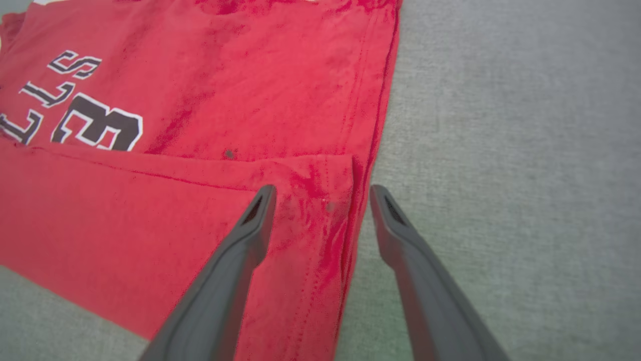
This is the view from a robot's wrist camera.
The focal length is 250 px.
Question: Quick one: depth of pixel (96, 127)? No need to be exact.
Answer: approx. 6 inches

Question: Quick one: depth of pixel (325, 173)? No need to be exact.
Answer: approx. 5 inches

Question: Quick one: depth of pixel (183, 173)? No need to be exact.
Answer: approx. 5 inches

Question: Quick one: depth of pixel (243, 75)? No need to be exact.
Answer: approx. 6 inches

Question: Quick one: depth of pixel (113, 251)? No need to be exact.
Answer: approx. 5 inches

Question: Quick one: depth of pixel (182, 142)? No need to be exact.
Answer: approx. 6 inches

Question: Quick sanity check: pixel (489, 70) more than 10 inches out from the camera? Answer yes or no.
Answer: no

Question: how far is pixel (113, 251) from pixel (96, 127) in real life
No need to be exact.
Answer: approx. 4 inches

